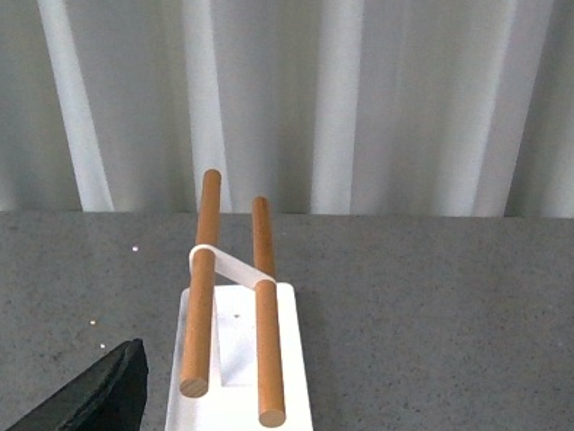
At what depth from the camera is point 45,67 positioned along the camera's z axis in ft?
2.166

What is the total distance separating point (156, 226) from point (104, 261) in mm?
85

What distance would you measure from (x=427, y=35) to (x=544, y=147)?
222mm

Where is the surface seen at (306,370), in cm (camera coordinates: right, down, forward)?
(1.7, 13.1, 48.6)

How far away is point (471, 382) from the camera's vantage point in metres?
0.473

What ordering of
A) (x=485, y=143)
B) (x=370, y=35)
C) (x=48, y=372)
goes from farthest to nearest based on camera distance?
(x=485, y=143) → (x=370, y=35) → (x=48, y=372)

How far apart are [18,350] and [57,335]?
0.108 ft

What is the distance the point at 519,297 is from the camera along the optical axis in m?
0.579

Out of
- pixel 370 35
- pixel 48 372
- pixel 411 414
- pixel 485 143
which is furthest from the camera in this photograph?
pixel 485 143

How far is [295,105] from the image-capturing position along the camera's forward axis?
683 millimetres

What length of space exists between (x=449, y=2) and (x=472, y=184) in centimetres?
21.3

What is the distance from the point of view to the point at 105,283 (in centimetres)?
59.6

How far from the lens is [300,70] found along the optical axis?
25.91 inches

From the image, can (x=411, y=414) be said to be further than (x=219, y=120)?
No

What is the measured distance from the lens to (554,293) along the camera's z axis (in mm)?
588

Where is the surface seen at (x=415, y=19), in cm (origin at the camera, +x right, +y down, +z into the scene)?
(13.9, -21.0, 62.6)

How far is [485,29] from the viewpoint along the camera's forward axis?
2.022 ft

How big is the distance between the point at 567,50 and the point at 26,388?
0.646m

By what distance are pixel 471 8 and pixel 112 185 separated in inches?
17.72

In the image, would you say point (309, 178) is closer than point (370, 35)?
No

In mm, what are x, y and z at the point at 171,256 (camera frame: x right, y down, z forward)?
(-124, 45, 638)

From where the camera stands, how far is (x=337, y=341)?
0.518 metres

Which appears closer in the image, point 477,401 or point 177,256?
point 477,401
